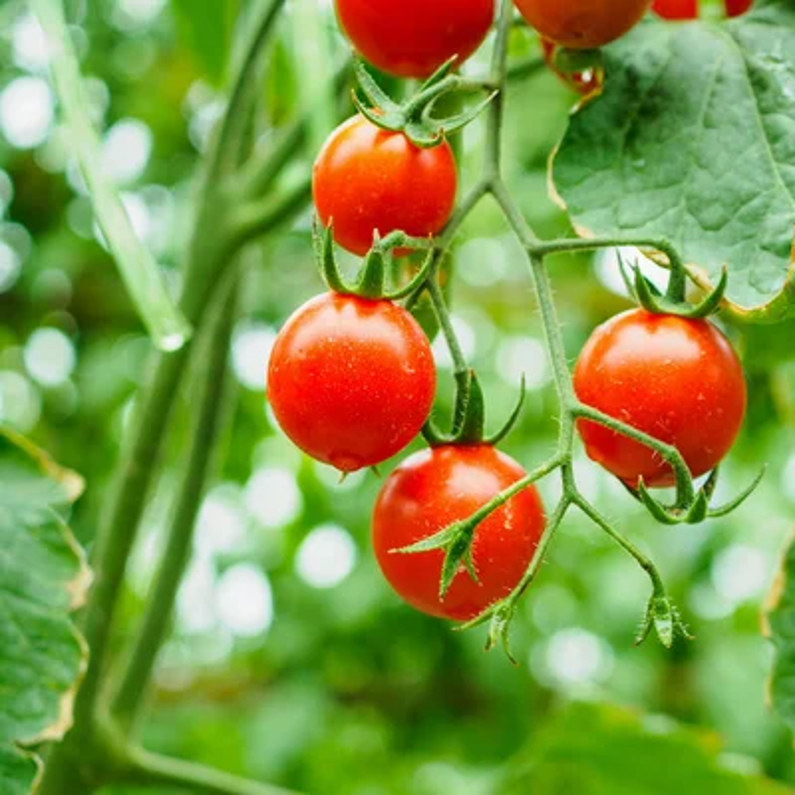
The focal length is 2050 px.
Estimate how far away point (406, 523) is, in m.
0.320
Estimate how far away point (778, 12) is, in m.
0.354
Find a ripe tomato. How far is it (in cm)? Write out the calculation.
Location: (350, 380)
Edge pixels: (340, 295), (362, 468)
Apparent span = √((362 - 340)² + (468 - 295)²) = 174 px
Physical span ≈ 2.6 cm
Depth = focal length · physical span / apparent span = 2050 · 2.6 / 174 = 30.6 cm
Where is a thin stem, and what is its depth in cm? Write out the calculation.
Location: (183, 509)
Edge pixels: (128, 728), (239, 279)
Apparent span = √((239 - 128)² + (728 - 279)²) = 463 px
Physical span ≈ 10.0 cm
Depth = focal length · physical span / apparent span = 2050 · 10.0 / 463 = 44.3 cm
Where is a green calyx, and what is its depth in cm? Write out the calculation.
Location: (420, 106)
Edge pixels: (352, 102), (485, 106)
Apparent span = √((485 - 352)² + (106 - 102)²) = 133 px
Physical span ≈ 2.0 cm
Depth = focal length · physical span / apparent span = 2050 · 2.0 / 133 = 30.8 cm
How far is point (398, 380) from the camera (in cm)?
30.5
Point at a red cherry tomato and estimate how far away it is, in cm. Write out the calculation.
Location: (446, 505)
Edge pixels: (426, 613), (483, 446)
Apparent span = √((483 - 426)² + (613 - 446)²) = 176 px
Physical span ≈ 2.7 cm
Depth = focal length · physical span / apparent span = 2050 · 2.7 / 176 = 31.4 cm
